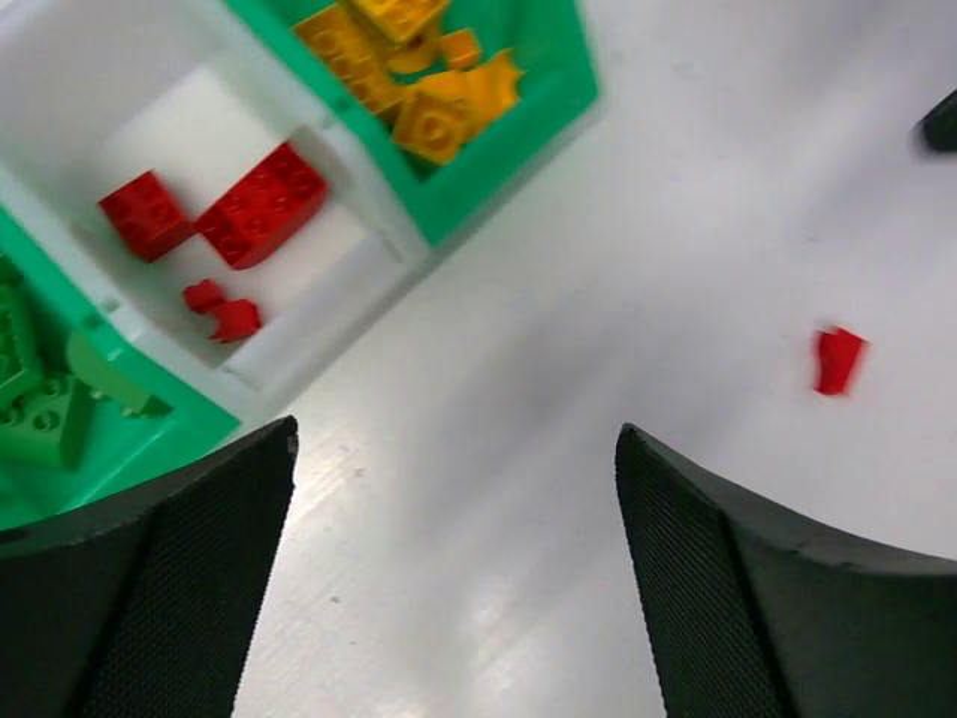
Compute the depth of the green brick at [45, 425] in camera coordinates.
27.3 centimetres.
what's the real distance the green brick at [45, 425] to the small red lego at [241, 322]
10.1 centimetres.
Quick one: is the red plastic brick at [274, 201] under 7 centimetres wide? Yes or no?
Yes.
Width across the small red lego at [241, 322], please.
2.0 centimetres.
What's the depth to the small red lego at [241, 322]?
28.9 centimetres.
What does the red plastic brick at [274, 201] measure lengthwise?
6.1 centimetres.
